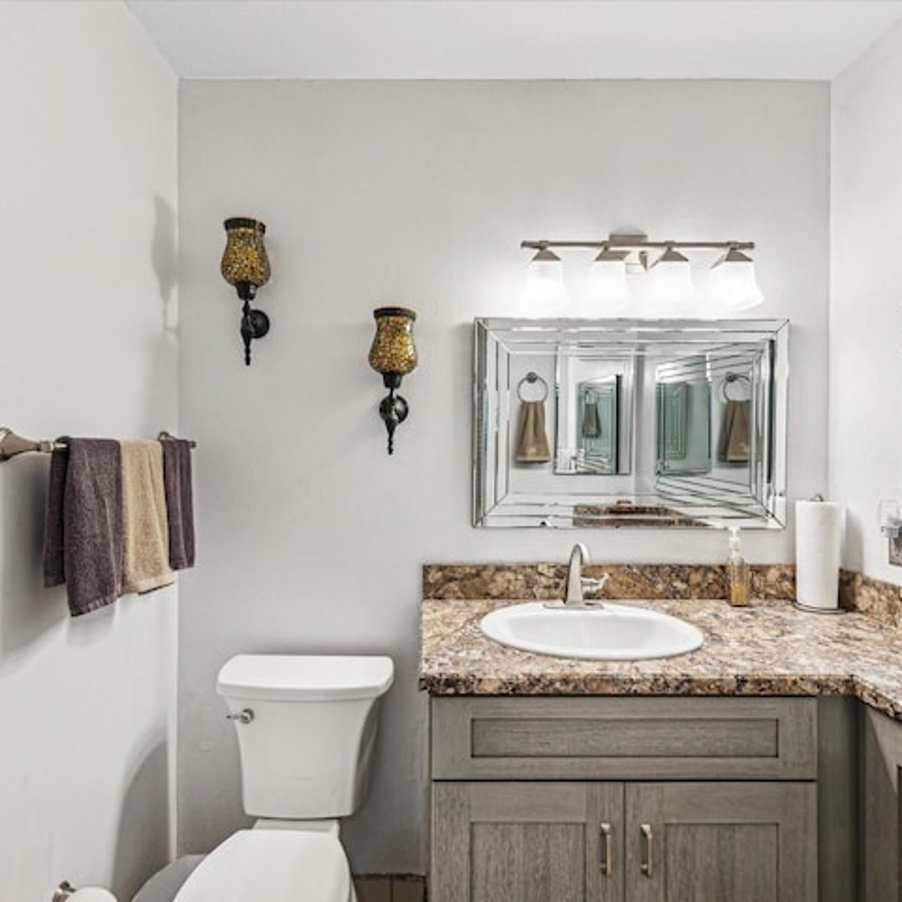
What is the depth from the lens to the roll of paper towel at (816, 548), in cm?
199.8
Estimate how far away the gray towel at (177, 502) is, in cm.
185.6
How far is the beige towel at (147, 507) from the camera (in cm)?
165.0
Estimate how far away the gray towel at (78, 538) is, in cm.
139.3
